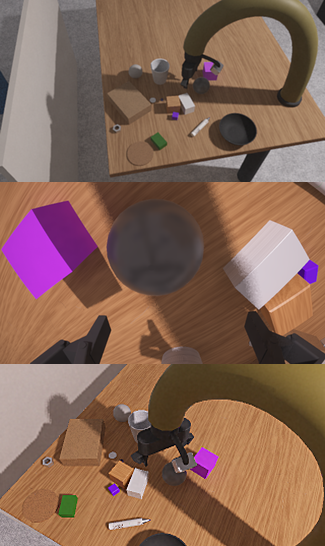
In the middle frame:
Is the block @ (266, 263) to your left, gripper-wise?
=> No.
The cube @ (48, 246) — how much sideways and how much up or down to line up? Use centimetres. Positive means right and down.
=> -8.6, -5.4
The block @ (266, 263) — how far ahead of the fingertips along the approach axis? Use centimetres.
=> 2.9
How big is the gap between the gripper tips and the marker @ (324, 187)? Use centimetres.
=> 18.5
